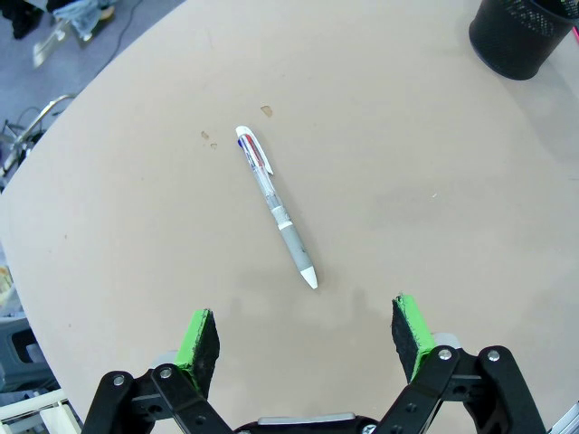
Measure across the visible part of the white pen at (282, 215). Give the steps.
Real size: about 14.2 cm
Opposite edges: (241, 126), (316, 287)
Apparent size = sqrt((316 - 241)^2 + (287 - 126)^2) = 178 px
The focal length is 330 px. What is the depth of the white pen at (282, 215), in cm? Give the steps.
Depth = focal length * real size / apparent size = 330 * 14.2 / 178 = 26.3 cm
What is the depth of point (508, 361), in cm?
8.3
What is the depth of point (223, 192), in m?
0.26
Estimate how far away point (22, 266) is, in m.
0.30
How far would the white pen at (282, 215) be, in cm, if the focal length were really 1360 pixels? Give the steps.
Depth = focal length * real size / apparent size = 1360 * 14.2 / 178 = 108.5 cm
